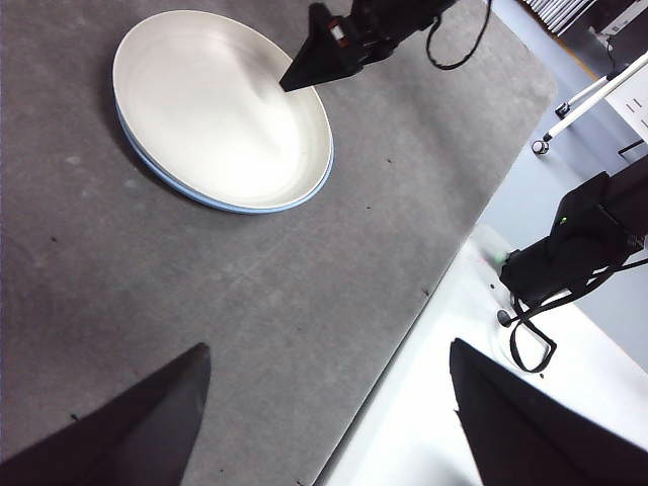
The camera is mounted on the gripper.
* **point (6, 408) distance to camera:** 10.5 inches
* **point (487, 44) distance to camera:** 30.6 inches
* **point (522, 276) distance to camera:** 19.6 inches
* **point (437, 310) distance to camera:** 18.2 inches
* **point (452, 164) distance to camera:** 23.0 inches
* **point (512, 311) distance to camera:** 20.1 inches
